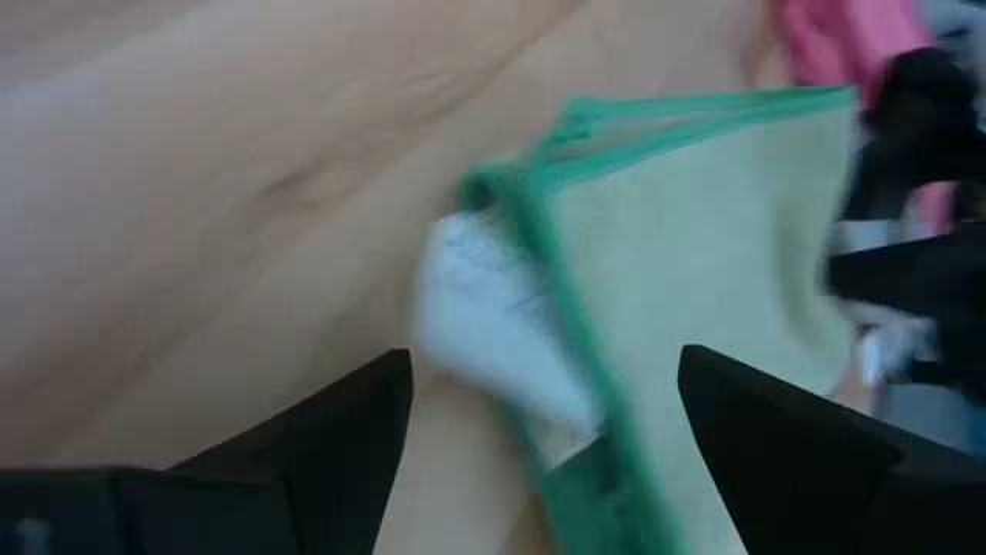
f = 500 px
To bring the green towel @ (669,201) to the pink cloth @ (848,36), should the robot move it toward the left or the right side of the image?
right
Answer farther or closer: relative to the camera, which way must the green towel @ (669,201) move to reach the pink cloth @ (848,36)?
farther
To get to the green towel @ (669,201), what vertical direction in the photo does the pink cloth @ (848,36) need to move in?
down
